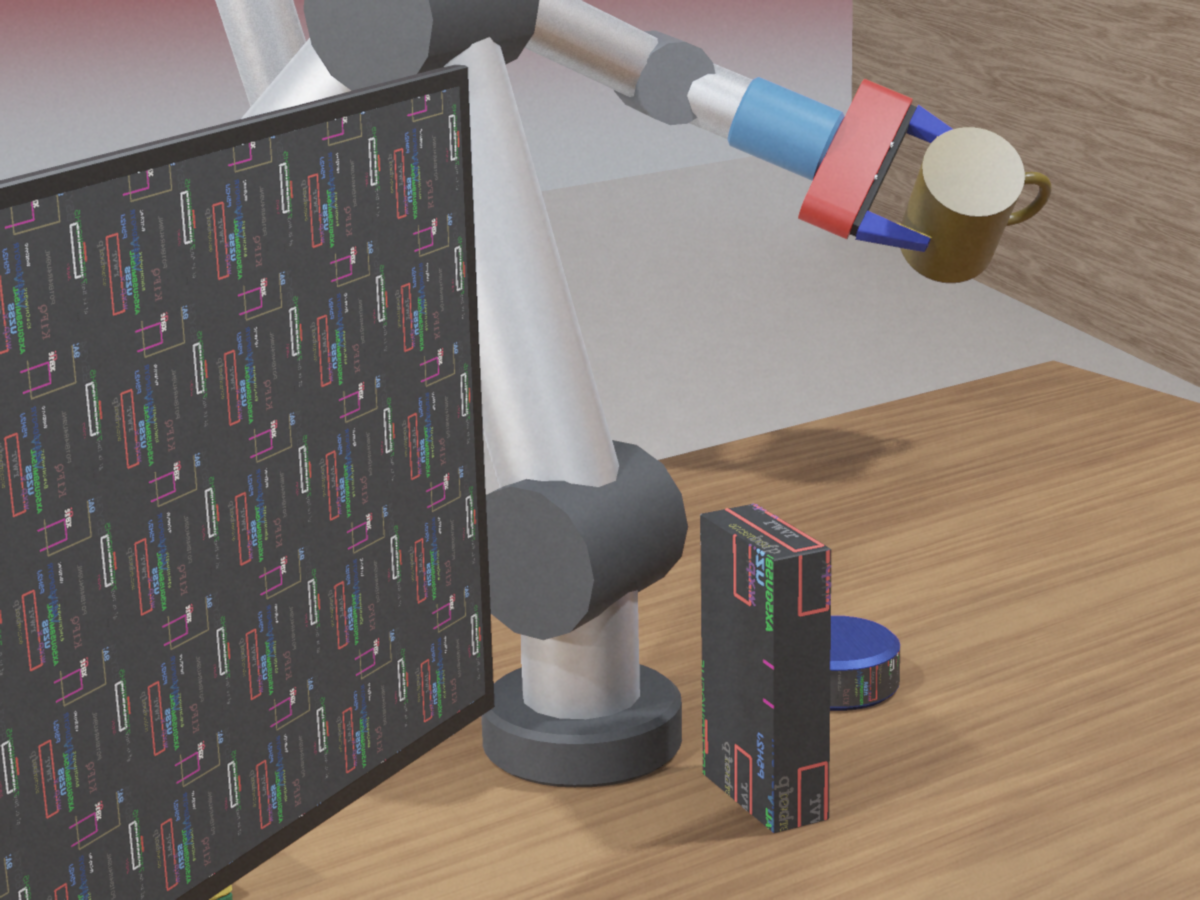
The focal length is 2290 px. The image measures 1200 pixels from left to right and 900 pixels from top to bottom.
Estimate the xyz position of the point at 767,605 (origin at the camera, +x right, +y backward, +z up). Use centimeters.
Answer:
(9.4, -128.1, -8.7)

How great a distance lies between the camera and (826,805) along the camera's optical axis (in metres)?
1.33

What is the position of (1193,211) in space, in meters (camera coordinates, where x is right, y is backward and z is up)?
(1.254, -4.830, 0.504)

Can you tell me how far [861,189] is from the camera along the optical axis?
1.81 m

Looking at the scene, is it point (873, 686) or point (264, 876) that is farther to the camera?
point (873, 686)

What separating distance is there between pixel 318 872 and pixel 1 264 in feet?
1.77

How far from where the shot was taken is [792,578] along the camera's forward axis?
4.182 ft

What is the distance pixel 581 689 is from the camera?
1.39 m

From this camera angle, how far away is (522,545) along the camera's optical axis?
1.35 meters

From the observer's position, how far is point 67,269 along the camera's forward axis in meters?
0.88

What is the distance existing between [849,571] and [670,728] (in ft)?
1.15

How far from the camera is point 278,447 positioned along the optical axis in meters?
1.01

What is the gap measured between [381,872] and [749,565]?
0.886 feet

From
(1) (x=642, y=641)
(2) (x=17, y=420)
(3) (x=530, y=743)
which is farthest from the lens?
(1) (x=642, y=641)

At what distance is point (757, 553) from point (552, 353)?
175 millimetres

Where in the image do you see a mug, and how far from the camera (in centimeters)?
(967, 202), 176.7 centimeters

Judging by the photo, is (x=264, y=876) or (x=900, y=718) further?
(x=900, y=718)

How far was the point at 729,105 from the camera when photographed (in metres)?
1.83
